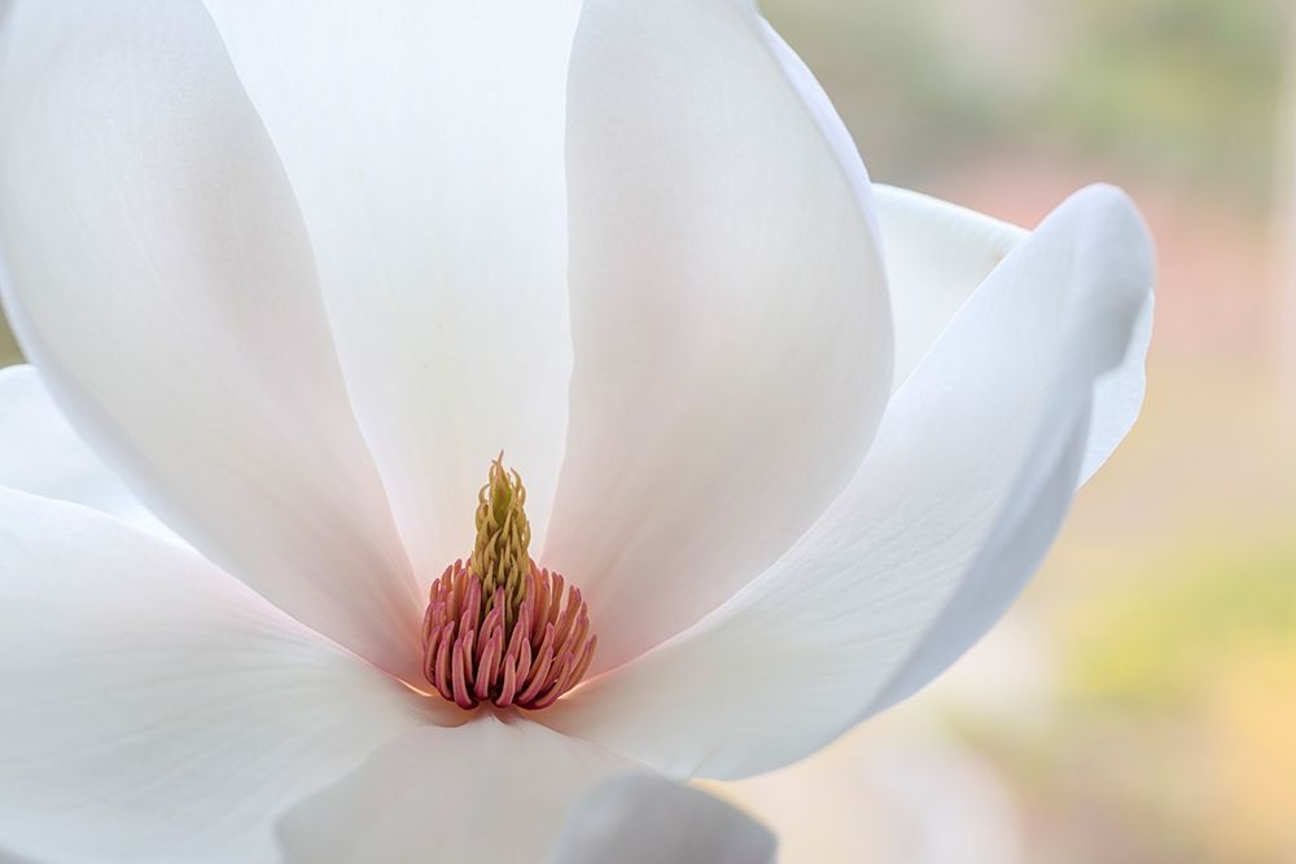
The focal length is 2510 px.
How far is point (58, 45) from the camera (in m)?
0.264
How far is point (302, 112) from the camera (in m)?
0.301
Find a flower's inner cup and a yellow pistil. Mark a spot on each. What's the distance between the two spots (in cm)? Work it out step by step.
Flower's inner cup: at (503, 614), depth ≈ 29.2 cm
Yellow pistil: at (502, 540), depth ≈ 29.4 cm
Offset across the image ≈ 0.9 cm
Depth offset = 29.4 − 29.2 = 0.2 cm
Distance = √(offset across the image² + depth offset²) = √(0.9² + 0.2²) = 0.9 cm
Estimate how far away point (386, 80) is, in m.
0.304
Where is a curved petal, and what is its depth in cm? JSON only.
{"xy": [903, 523], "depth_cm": 27.8}
